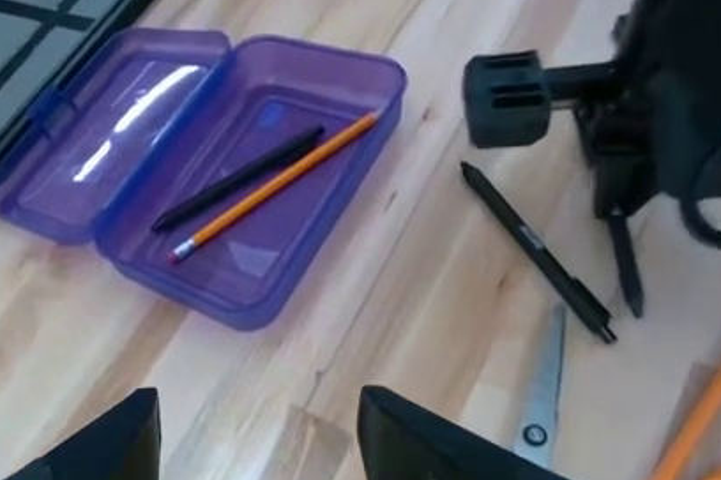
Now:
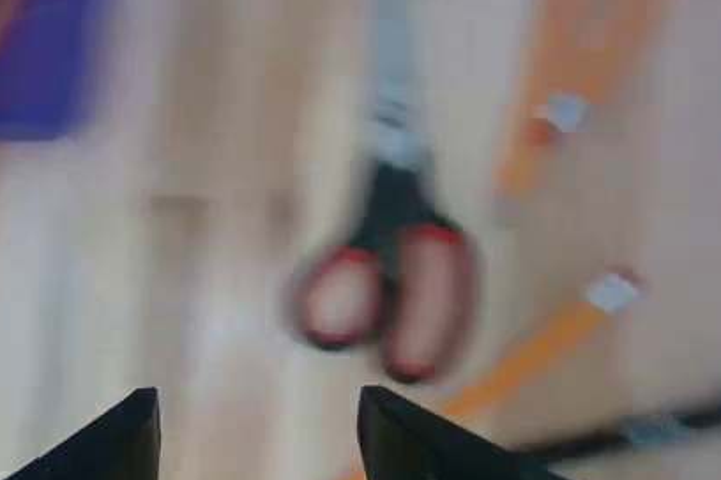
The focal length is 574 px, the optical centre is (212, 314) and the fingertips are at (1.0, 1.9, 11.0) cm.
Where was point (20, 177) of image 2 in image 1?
[194, 346]
